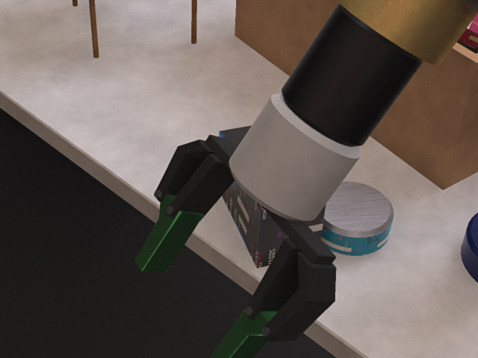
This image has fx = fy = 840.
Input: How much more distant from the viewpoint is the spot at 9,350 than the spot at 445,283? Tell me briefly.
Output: Depth difference is 93.6 cm.
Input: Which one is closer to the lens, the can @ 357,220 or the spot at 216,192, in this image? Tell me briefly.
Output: I'd say the spot at 216,192.
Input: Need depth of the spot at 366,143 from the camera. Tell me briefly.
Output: Roughly 100.9 cm.
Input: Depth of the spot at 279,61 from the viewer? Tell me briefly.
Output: About 111.9 cm.
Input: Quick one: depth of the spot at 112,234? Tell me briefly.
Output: 205.4 cm.
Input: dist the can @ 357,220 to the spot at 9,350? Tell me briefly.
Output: I'd say 115.1 cm.
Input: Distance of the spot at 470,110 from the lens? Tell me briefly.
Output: Estimated at 88.4 cm.
